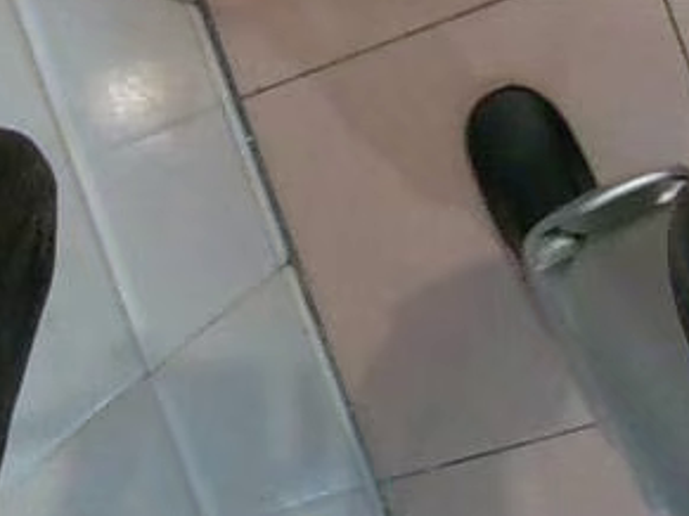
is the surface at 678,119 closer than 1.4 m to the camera yes
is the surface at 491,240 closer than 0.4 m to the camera no
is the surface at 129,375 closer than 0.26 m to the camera no
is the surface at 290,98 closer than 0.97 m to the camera yes
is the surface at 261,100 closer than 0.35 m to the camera no
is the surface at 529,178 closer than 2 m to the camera yes
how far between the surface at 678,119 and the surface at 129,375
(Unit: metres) approximately 0.390 m
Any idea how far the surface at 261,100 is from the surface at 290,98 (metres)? approximately 0.021 m
